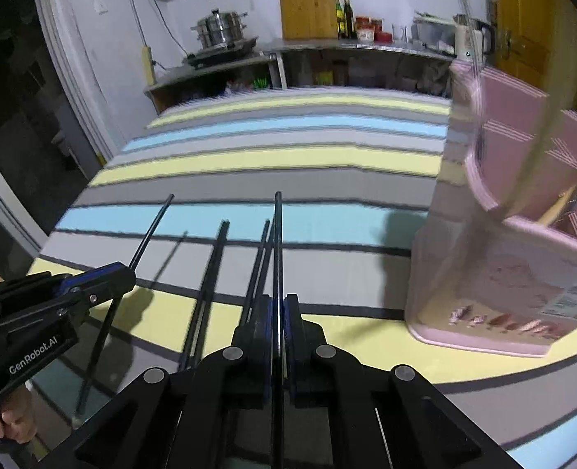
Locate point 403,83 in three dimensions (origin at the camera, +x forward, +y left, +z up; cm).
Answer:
(115.9, -67.0, 86.6)

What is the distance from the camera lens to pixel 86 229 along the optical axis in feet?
0.87

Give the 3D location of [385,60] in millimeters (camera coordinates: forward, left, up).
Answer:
(1125, -565, 990)

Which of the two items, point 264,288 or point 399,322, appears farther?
point 264,288

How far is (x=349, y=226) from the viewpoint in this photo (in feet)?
0.69

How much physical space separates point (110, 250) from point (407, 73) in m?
1.61

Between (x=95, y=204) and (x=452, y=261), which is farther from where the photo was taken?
(x=95, y=204)

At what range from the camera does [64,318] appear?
0.08 m

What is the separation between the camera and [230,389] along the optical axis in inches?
2.54

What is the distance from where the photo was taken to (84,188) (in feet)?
5.82

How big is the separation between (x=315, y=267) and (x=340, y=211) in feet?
0.20

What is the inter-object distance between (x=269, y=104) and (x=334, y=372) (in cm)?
46.1

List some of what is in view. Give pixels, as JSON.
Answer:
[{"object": "pink utensil holder", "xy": [516, 235]}]

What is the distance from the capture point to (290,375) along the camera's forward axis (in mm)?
70

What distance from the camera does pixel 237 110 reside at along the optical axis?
43.1cm

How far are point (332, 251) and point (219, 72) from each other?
53.36 inches

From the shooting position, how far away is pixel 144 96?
3.527 ft

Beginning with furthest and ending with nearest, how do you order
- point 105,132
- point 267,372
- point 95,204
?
1. point 105,132
2. point 95,204
3. point 267,372
